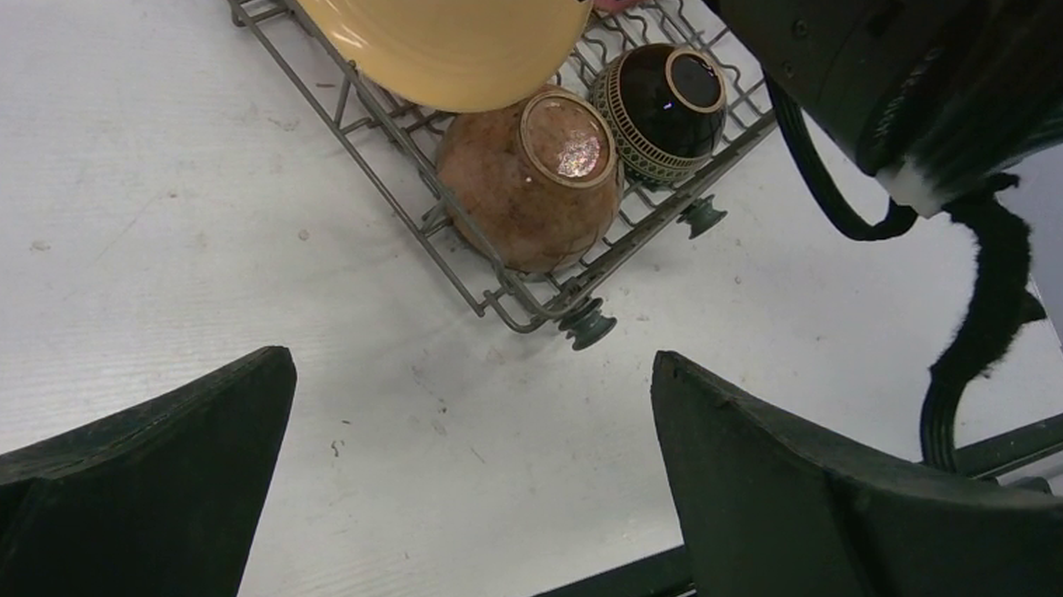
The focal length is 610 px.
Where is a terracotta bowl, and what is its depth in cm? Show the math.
Location: (530, 173)
Endpoints: (474, 221), (604, 122)
Apparent size = √((604 − 474)² + (221 − 122)²) = 163 px
Real size ≈ 10.4 cm
Distance from the camera = focal length × real size ÷ apparent size = 610 × 10.4 ÷ 163 = 38.9 cm
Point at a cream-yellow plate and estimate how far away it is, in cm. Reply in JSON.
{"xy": [456, 21], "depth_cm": 31.6}
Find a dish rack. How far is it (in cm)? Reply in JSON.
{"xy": [377, 122], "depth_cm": 40.3}
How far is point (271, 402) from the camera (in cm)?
13.4
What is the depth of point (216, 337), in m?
0.34
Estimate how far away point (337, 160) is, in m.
0.40
